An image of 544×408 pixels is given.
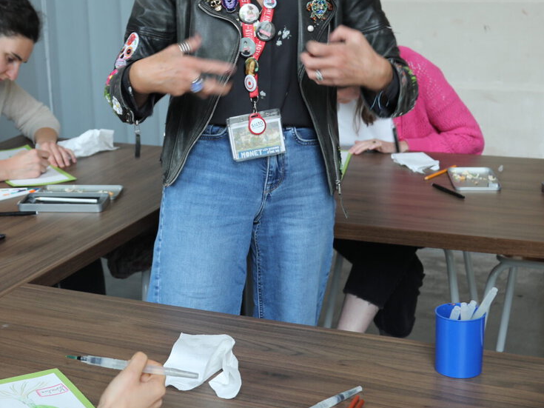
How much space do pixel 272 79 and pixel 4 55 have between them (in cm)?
118

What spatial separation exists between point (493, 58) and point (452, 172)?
1931 millimetres

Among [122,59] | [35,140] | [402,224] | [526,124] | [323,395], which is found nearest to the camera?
[323,395]

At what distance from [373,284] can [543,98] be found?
1.97 meters

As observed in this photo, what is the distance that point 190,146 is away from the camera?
197cm

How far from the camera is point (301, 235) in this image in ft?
6.74

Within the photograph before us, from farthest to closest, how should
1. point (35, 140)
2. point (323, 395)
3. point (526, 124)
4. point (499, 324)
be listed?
point (526, 124), point (499, 324), point (35, 140), point (323, 395)

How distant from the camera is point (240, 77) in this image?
1963 mm

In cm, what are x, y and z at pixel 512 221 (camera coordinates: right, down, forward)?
(55, 4, 242)

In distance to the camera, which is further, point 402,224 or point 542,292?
point 542,292

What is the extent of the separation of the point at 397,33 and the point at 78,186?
256 cm

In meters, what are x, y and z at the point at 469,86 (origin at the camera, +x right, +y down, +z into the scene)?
(0.87, -0.53, 4.61)

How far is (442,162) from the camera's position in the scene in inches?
115

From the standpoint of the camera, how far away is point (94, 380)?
153cm

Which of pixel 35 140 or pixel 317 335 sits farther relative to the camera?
pixel 35 140

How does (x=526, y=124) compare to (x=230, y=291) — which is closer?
(x=230, y=291)

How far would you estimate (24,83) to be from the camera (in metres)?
4.42

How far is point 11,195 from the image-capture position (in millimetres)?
2597

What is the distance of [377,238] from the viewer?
239 centimetres

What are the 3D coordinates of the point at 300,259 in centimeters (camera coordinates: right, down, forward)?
(6, 11, 207)

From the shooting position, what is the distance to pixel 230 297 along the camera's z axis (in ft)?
6.64

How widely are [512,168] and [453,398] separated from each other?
4.99 ft

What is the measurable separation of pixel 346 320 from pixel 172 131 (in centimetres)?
111
